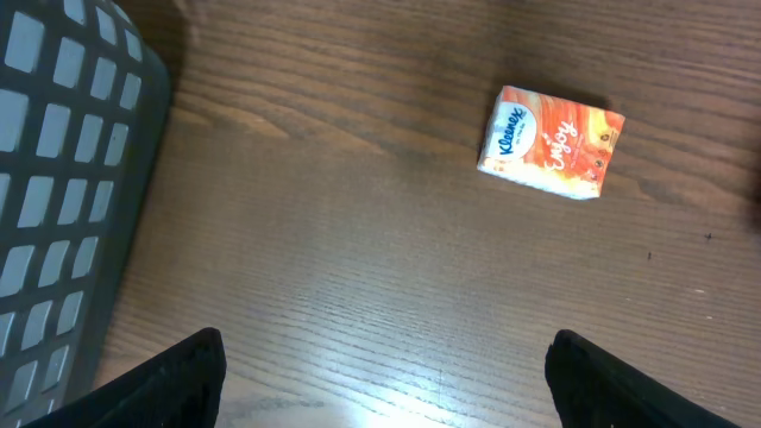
Operator: Gripper aimed at the small orange box at (551, 134), within 5 cm?
Robot: no
Operator: How far in the gripper's pointing direction does the small orange box at (551, 134) lie beyond the fingertips? Tell me briefly.
Robot: About 15.7 cm along the axis.
